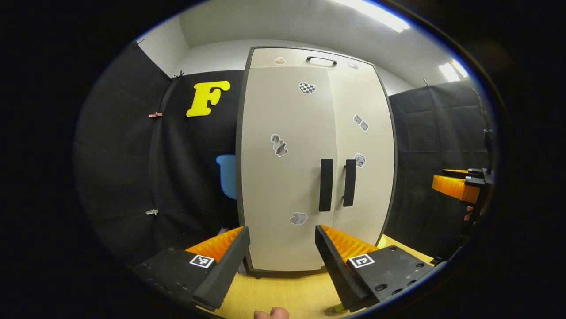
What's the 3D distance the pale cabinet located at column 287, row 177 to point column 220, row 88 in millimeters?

952 millimeters

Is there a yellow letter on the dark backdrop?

Yes, a yellow letter F is on the dark backdrop.

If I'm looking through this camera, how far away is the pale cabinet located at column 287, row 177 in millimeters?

384 millimeters

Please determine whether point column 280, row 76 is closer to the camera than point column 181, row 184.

Yep

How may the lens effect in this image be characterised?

Strong fisheye distortion with dark corners.

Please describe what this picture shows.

A fisheye view shows a pale two-door cabinet with black handles and stickers standing on a light wooden surface, with dark curtains around it and gripper jaws with orange pads in the foreground.

